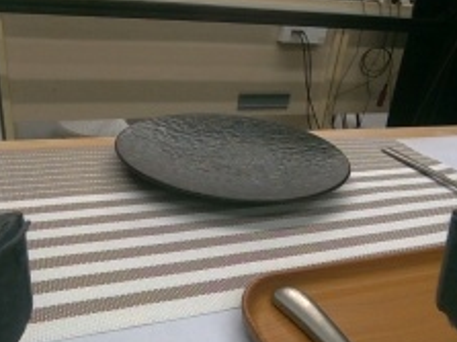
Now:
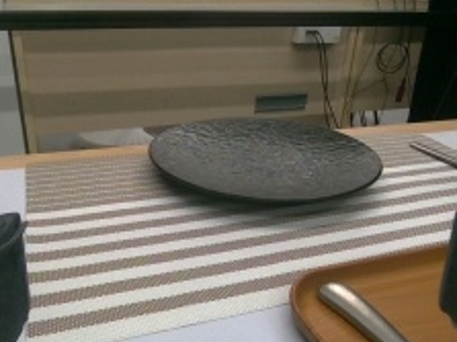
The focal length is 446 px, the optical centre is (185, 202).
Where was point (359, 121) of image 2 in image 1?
[341, 123]
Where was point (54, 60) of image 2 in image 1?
[35, 45]
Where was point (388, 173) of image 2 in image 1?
[356, 177]
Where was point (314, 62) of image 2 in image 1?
[298, 62]
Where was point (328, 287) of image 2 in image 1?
[283, 292]
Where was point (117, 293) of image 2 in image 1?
[66, 290]
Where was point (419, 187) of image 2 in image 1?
[386, 192]
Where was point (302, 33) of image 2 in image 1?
[287, 33]
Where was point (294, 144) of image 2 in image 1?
[265, 143]
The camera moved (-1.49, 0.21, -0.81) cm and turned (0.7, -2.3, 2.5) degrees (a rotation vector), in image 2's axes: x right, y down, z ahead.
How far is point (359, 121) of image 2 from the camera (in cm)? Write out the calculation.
Same point in image 1: (341, 123)
Lens distortion: small
With the camera's turn undone = (341, 123) rotated by (-0.7, 2.3, -2.5) degrees = (357, 120)
Shift in x = 357 - 359 = -2 px, too small to triangulate
Estimated depth ≈ 178.2 cm
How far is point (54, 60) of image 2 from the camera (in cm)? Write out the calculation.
Same point in image 1: (35, 45)
Lens distortion: small
With the camera's turn undone = (35, 45) rotated by (-0.7, 2.3, -2.5) degrees = (49, 59)
Shift in x = 49 - 54 = -5 px, too small to triangulate
Estimated depth ≈ 133.9 cm
